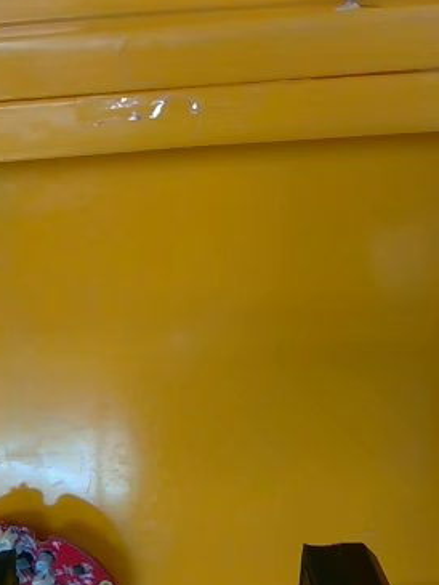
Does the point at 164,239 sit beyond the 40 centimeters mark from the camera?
nope
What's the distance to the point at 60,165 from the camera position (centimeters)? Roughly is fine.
I'd estimate 22 centimeters.
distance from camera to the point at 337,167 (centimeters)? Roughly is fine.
It's 23 centimeters away.
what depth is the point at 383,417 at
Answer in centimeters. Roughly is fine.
It's roughly 28 centimeters from the lens.
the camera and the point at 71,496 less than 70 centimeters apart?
yep
